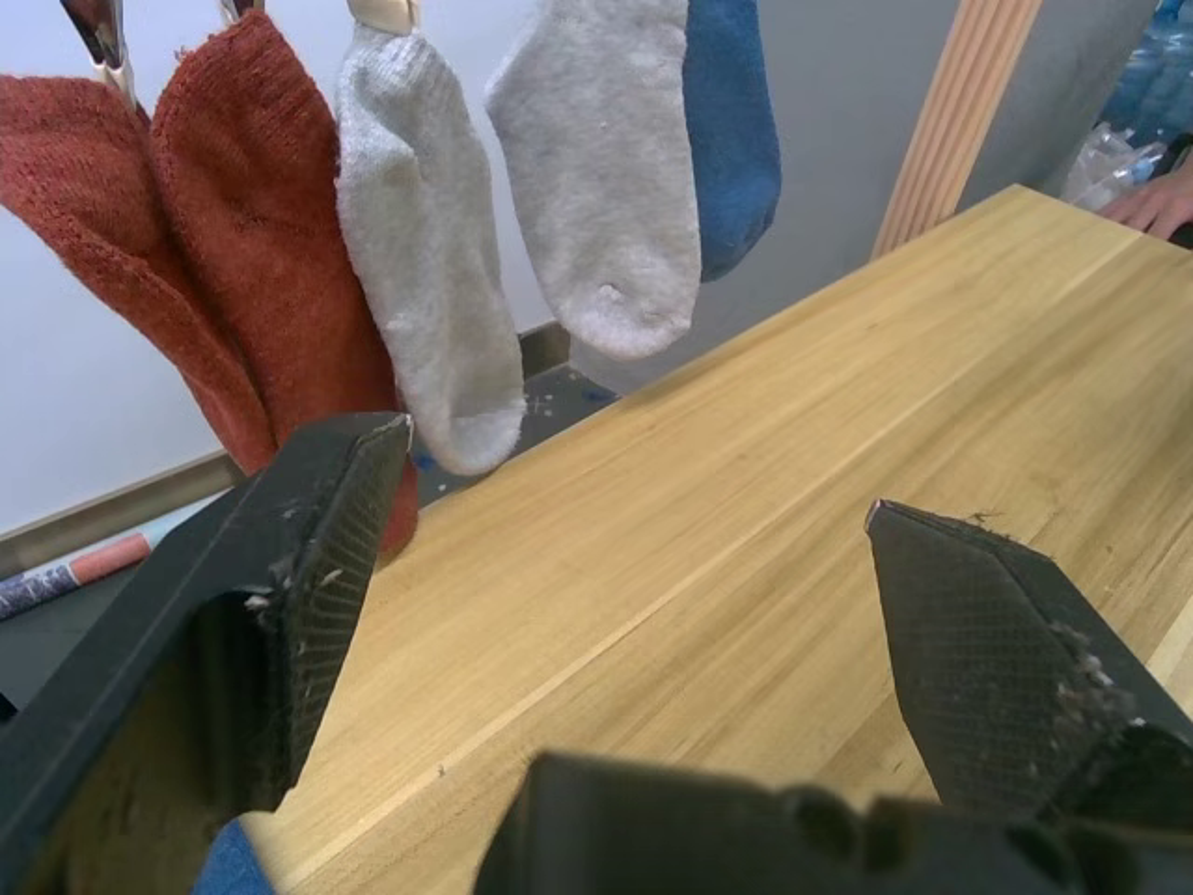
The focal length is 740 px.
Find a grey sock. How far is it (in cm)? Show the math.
Pixel: (586, 97)
Edge pixels: (512, 183), (692, 174)
Span in pixels = √((692 − 512)² + (183 − 174)²) = 180 px
Real span ≈ 7.4 cm
Depth = focal length × real span ÷ span in pixels = 740 × 7.4 ÷ 180 = 30.4 cm
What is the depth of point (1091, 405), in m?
0.344
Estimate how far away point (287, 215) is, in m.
0.208
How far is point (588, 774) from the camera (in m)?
0.053
